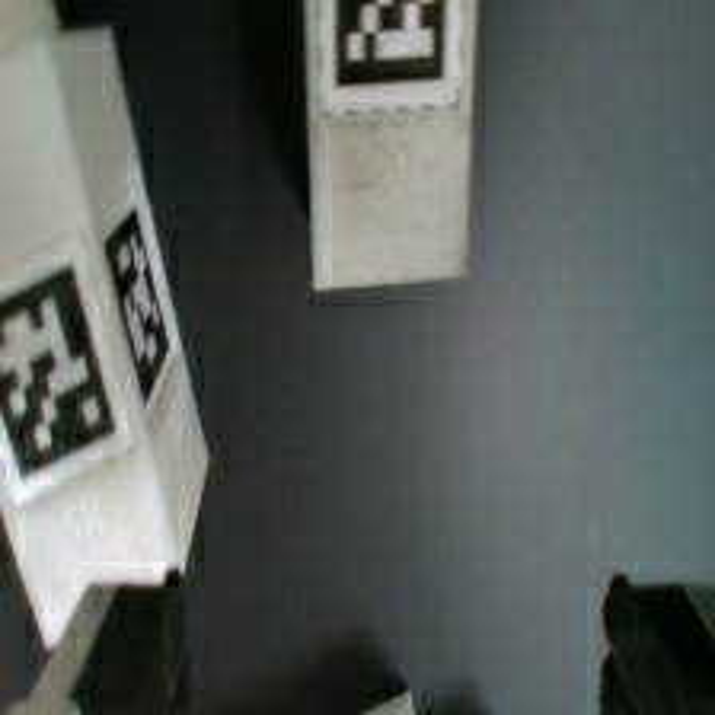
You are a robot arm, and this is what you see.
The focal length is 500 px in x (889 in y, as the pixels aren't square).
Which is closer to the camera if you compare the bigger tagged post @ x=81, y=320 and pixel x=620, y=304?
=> the bigger tagged post @ x=81, y=320
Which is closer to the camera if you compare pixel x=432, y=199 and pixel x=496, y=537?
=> pixel x=432, y=199
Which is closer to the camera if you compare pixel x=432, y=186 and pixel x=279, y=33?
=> pixel x=432, y=186
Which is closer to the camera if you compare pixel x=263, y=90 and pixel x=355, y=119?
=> pixel x=355, y=119
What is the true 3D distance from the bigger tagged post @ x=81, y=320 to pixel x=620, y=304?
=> 13.0 centimetres
